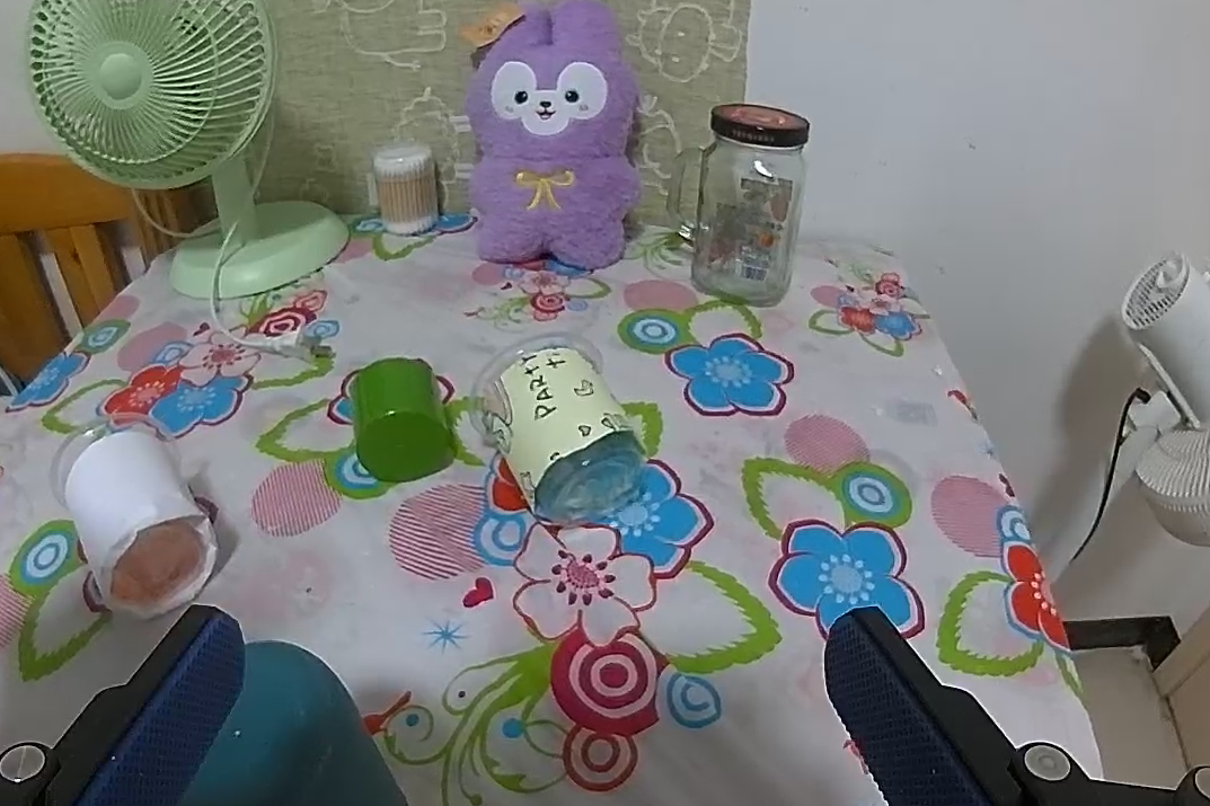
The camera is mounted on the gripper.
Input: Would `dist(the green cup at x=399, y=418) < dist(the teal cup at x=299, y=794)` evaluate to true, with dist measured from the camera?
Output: no
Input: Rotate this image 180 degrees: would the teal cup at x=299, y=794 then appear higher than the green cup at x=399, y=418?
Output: yes
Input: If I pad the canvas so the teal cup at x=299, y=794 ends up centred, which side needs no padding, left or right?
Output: right
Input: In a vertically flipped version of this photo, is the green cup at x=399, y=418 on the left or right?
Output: left
